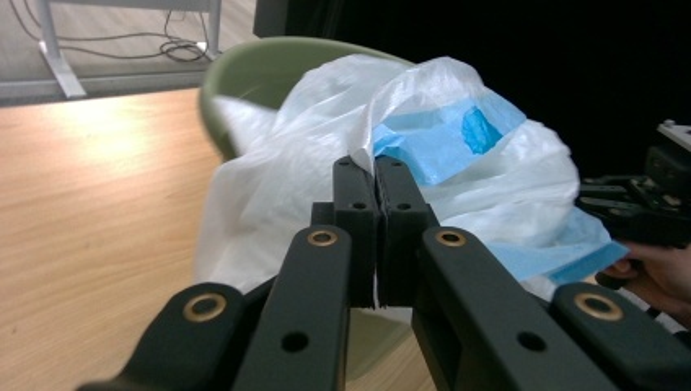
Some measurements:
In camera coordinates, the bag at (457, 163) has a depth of 135mm.
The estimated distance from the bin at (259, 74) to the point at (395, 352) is 257mm.
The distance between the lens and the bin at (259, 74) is 243mm.
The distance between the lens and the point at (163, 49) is 1937mm.
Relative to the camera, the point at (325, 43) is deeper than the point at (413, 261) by 188mm.
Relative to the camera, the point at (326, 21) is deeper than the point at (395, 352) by 1336mm.
